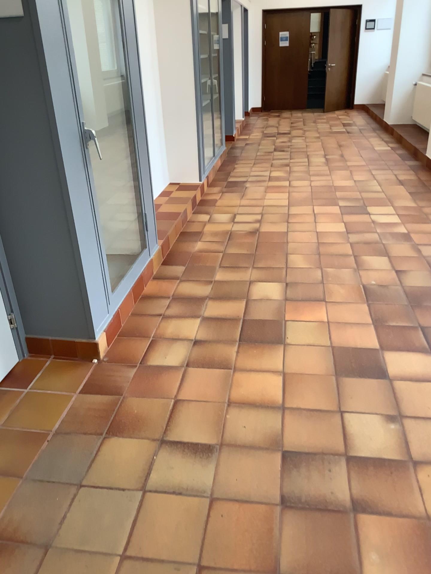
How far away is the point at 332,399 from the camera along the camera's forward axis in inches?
85.0

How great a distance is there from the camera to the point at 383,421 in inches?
79.5

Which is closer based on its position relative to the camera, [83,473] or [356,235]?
[83,473]

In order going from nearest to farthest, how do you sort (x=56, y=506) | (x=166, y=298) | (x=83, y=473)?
(x=56, y=506) < (x=83, y=473) < (x=166, y=298)

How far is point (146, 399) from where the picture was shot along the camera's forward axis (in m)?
2.21

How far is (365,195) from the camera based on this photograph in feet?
16.3

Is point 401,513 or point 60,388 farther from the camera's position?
point 60,388

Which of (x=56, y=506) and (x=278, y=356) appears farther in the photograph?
(x=278, y=356)

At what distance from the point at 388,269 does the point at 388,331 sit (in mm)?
876

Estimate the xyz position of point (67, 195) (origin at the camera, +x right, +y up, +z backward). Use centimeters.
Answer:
(-67, 39, -217)

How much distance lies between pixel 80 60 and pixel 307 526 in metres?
2.79

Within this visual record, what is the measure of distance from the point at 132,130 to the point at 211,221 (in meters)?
1.41

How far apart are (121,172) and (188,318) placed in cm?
111

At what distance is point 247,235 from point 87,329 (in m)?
1.98

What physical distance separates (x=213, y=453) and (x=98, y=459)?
1.49ft

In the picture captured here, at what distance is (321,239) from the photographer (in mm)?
3941

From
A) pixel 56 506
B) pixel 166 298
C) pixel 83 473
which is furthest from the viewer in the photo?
pixel 166 298

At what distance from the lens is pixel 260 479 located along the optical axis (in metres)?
1.77

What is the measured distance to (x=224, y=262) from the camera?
360 centimetres

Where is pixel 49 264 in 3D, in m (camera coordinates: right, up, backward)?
(-0.81, 0.08, -2.33)

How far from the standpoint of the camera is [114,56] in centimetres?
290

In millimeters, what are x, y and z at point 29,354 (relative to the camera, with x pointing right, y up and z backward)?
(-982, -390, -2521)

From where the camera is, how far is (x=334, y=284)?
3.21 m
